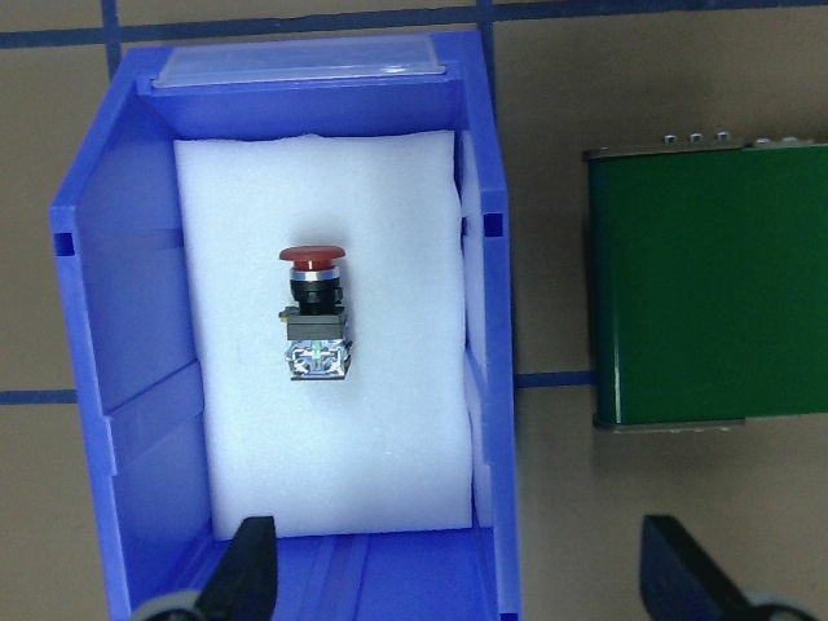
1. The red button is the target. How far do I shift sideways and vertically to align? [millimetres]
The offset is 75 millimetres to the left and 68 millimetres up.
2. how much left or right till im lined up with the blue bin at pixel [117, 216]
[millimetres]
Probably 164 millimetres to the left.
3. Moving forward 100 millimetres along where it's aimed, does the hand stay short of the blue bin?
yes
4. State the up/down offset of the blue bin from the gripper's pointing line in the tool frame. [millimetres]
Roughly 89 millimetres up.
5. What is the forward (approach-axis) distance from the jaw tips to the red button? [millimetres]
Roughly 186 millimetres ahead of the tips.
